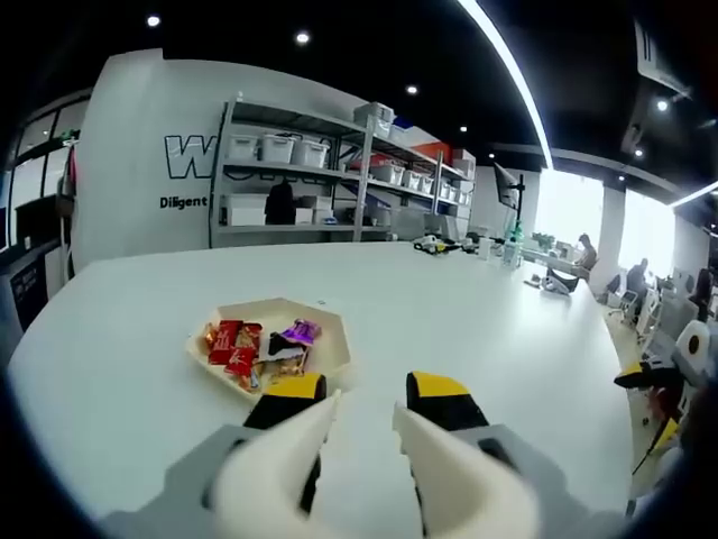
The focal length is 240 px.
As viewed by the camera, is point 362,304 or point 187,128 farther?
point 187,128

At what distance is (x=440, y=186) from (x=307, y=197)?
81.14 inches

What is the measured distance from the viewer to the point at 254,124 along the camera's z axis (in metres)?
1.90

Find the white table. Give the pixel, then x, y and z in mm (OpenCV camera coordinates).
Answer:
(481,327), at (225, 111, 405)

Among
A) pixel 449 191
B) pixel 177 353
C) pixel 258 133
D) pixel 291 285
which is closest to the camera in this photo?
pixel 177 353

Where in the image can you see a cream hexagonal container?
(329, 344)

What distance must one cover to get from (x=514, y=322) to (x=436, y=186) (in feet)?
10.51

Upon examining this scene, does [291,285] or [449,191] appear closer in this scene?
[291,285]

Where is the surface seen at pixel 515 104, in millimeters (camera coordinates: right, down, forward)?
(2289, -2485, 2375)

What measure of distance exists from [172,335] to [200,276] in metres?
0.28

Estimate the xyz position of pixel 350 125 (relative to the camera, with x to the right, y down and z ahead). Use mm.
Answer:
(-141, -1485, 2119)

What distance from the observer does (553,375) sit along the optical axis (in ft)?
0.81

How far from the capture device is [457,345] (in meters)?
0.34

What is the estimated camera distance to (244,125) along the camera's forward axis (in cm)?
183.2

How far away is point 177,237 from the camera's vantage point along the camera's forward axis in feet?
5.86

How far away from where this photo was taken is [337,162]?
274.0 cm

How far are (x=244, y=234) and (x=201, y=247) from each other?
0.49m

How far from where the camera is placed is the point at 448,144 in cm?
436.6

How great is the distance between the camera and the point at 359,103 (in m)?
2.75
